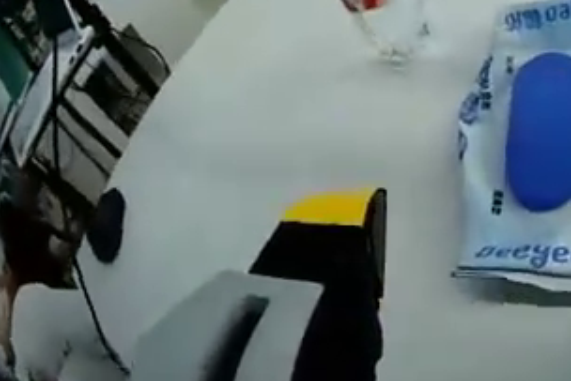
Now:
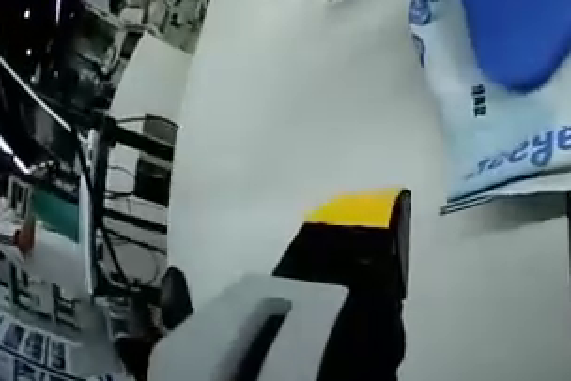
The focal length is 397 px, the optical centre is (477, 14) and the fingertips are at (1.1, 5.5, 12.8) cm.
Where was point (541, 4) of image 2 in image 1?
out of view
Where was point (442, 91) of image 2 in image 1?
[470, 182]
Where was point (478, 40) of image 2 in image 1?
[510, 156]
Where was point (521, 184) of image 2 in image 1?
[518, 275]
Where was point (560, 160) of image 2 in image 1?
[552, 268]
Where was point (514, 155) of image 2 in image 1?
[516, 253]
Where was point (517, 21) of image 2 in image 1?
[546, 156]
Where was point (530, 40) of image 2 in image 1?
[551, 175]
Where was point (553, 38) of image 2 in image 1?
[569, 181]
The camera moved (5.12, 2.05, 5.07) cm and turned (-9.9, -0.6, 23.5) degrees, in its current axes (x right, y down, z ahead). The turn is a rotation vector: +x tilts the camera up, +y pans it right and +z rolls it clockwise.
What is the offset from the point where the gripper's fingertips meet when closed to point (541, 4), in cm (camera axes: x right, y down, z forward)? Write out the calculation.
Same point in image 1: out of view, so can't triangulate
Estimated depth ≈ 18.7 cm
Right of the camera = (x - centre x) * depth / focal length = (541 - 477) * 18.7 / 397 = 3.0 cm
Down from the camera = (y - centre y) * depth / focal length = (4 - 14) * 18.7 / 397 = -0.5 cm
From the fingertips = (right, down, depth) - fingertips = (3.0, -0.5, 18.7) - (1.1, 5.5, 12.8) = (1.9, -6.0, 5.9) cm
Between the fingers? no
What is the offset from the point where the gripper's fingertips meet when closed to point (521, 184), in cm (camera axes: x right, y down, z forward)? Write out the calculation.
Same point in image 1: (518, 275)
Lens distortion: too large to triangulate
Estimated depth ≈ 14.5 cm
Right of the camera ≈ 1.7 cm
Down from the camera ≈ 6.7 cm
From the fingertips = (right, down, depth) - fingertips = (1.7, 6.7, 14.5) - (1.1, 5.5, 12.8) = (0.6, 1.2, 1.7) cm
Between the fingers? no
